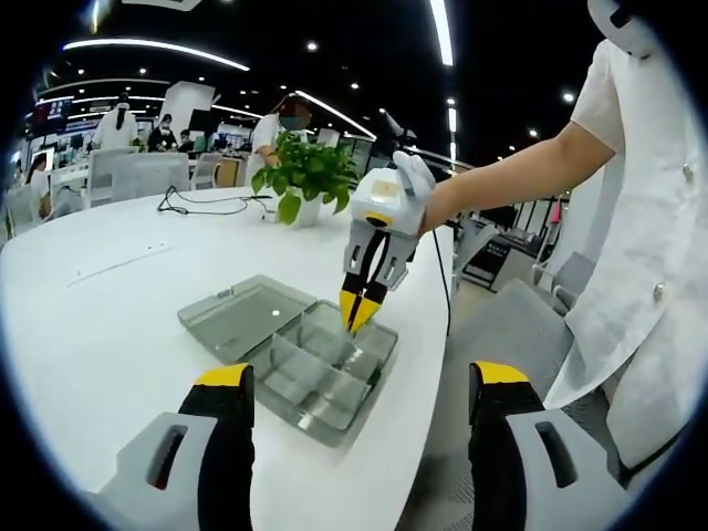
How far do you reckon the point at (346, 281) is from the point at (456, 364)?
A: 30 cm
B: 21 cm
B
In this picture, how far from the camera is the point at (456, 364)?
A: 54 cm
B: 31 cm
C: 94 cm
B
Quick one: depth of the point at (383, 372)?
A: 28 cm
B: 18 cm
A
Give me the range from the camera to the point at (513, 271).
A: 1118 cm
B: 242 cm
C: 672 cm
D: 403 cm
B
Work out how far the point at (346, 281) is from the camera's viewpoint.
A: 13 cm
B: 27 cm
B
How far back from the lens is the point at (207, 235)?
A: 50 cm
B: 28 cm
A
How far into the scene is the point at (346, 321), counting from the camera?
A: 43 cm
B: 70 cm
C: 27 cm
D: 16 cm
C
How far does the point at (540, 362) lie from the point of view of this shot?
A: 3 cm
B: 5 cm
C: 10 cm
D: 18 cm
D
